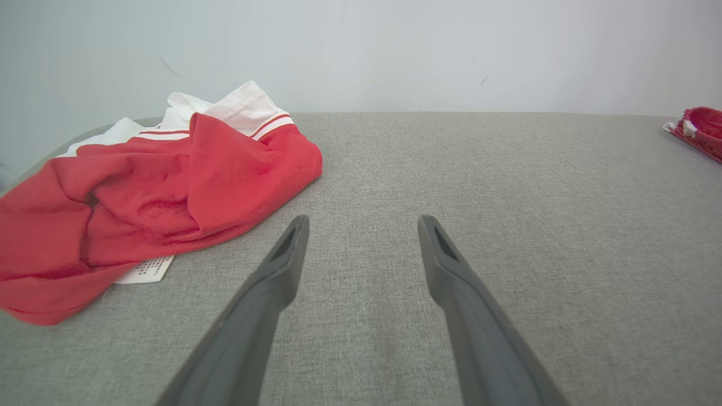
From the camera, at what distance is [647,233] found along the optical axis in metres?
0.198

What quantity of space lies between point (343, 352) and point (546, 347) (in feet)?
0.347

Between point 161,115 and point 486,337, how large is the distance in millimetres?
610

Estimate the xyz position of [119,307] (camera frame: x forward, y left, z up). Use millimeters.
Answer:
(147, 133, -62)

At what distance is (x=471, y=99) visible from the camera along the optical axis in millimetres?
531

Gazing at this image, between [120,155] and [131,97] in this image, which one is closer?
[120,155]

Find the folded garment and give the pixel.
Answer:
(701,127)

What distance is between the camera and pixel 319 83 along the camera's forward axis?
19.11 inches

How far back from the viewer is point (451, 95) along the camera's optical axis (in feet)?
1.711

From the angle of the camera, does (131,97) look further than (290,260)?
Yes

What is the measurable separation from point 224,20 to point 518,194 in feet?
1.537

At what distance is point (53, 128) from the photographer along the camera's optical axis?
487 mm

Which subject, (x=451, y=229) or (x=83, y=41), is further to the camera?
(x=83, y=41)

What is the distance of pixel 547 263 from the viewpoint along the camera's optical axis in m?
0.175

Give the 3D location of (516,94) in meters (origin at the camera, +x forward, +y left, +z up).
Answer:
(0.532, -0.307, 0.197)

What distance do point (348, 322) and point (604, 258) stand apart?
0.176 m

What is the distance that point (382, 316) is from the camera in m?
0.148

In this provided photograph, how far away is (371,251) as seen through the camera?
0.580ft
